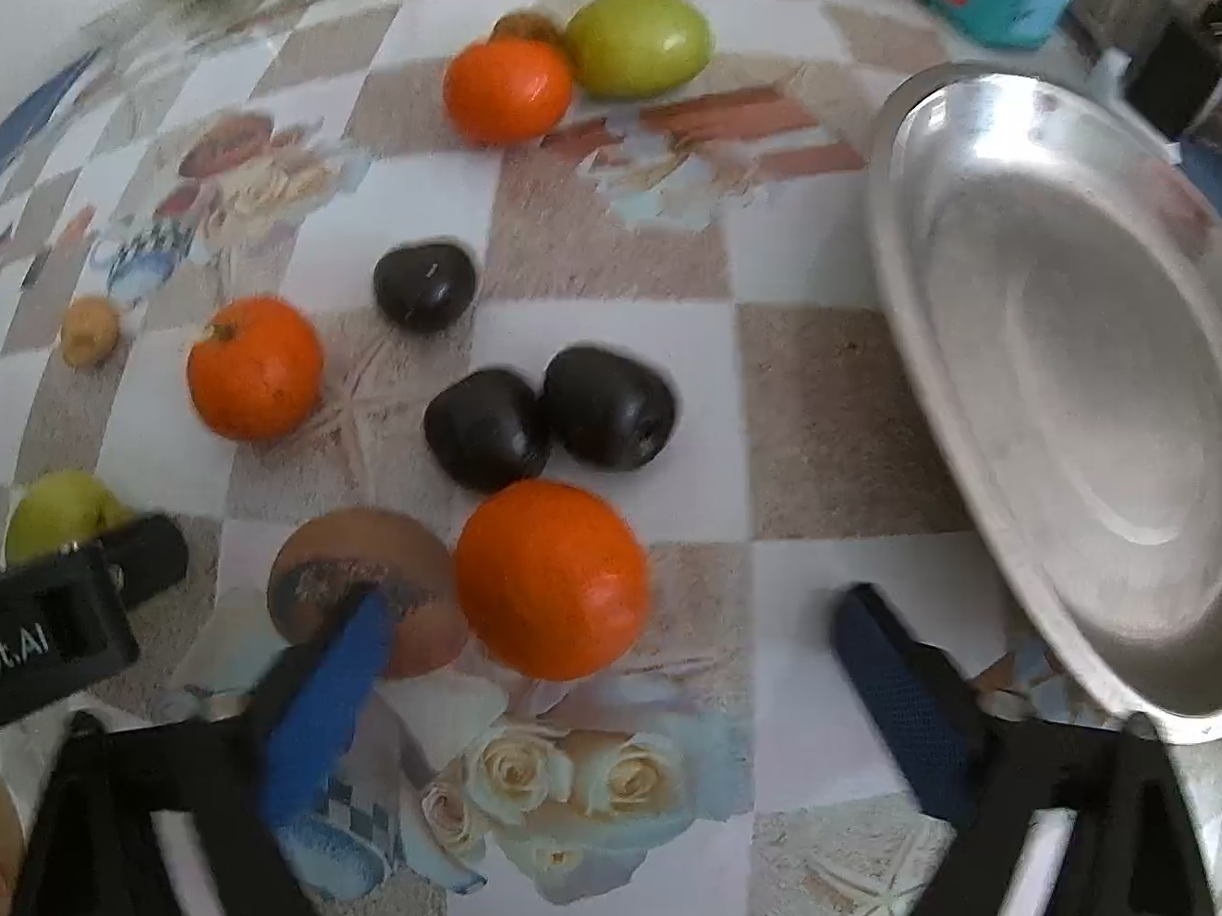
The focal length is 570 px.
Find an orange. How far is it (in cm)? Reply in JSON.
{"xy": [551, 572], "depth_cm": 8.6}
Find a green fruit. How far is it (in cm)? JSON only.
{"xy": [638, 42], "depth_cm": 14.2}
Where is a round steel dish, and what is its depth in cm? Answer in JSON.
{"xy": [1069, 230], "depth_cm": 15.1}
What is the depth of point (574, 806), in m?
0.10
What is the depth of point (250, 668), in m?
0.11
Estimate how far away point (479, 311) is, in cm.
14.2
